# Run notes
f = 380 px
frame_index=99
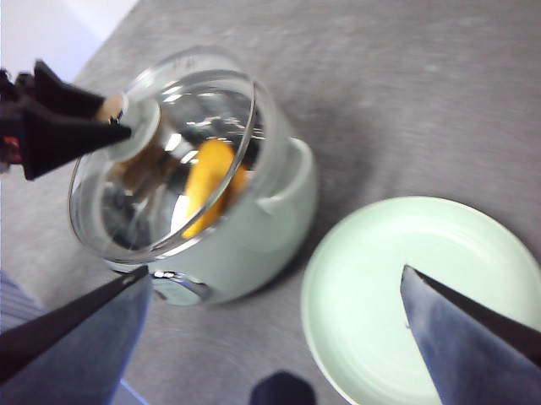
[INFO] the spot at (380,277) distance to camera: 37.4 cm.
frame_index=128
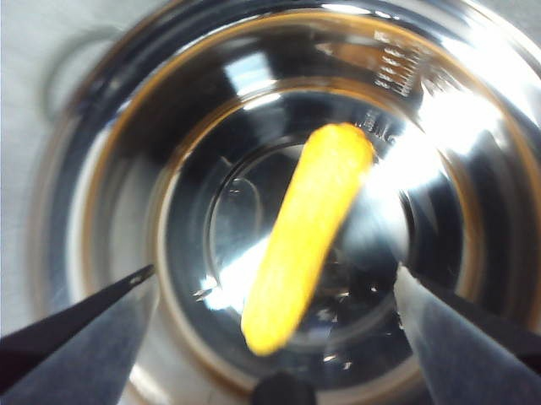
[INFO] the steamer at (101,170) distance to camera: 18.6 cm.
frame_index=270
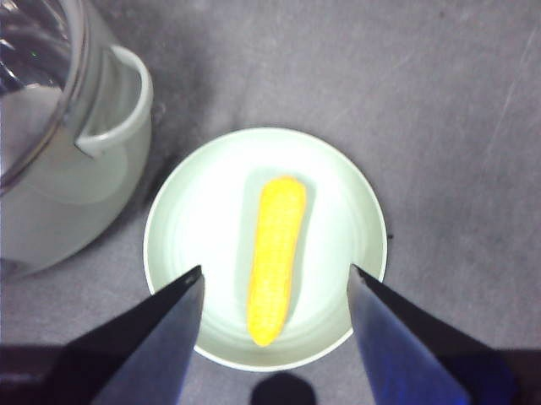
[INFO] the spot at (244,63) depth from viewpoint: 39.5 cm.
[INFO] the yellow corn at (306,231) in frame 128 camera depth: 20.3 cm.
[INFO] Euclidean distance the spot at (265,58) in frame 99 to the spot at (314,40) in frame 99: 8.8 cm.
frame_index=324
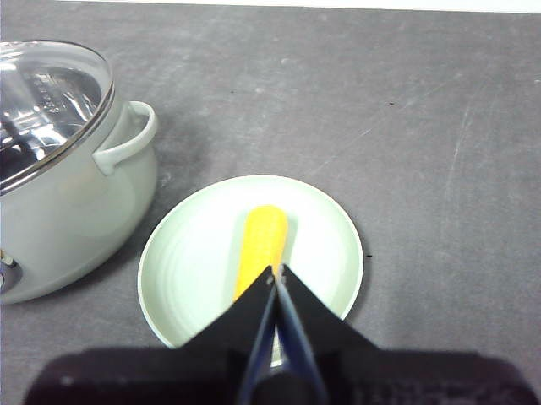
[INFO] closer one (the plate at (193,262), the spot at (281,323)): The spot at (281,323).
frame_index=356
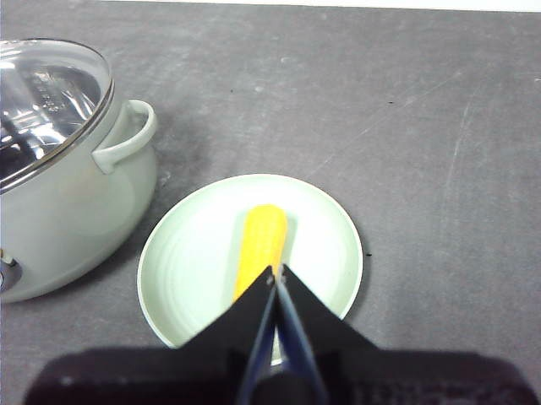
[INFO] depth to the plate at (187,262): 36.8 cm.
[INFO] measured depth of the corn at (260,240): 33.5 cm.
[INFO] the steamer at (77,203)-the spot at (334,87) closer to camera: The steamer at (77,203).
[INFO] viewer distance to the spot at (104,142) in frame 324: 31.1 cm.
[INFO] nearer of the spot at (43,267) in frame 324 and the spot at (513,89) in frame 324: The spot at (43,267) in frame 324.
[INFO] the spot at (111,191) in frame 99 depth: 43.0 cm.
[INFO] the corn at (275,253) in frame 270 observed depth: 29.9 cm.
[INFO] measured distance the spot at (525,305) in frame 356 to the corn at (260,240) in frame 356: 23.0 cm.
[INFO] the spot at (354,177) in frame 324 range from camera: 43.2 cm.
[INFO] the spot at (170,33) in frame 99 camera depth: 85.8 cm.
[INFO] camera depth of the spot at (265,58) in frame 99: 65.2 cm.
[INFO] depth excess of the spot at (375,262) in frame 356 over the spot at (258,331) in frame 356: 27.2 cm.
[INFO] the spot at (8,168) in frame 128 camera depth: 32.5 cm.
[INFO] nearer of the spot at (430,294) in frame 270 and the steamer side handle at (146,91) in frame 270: The steamer side handle at (146,91) in frame 270.
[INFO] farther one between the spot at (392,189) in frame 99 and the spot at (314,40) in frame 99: The spot at (314,40) in frame 99.
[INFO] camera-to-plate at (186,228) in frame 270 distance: 33.9 cm.
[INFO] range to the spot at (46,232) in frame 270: 26.1 cm.
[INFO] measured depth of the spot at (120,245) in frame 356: 37.1 cm.
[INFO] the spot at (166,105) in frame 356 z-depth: 55.1 cm.
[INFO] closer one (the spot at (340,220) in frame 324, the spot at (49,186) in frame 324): The spot at (49,186) in frame 324.
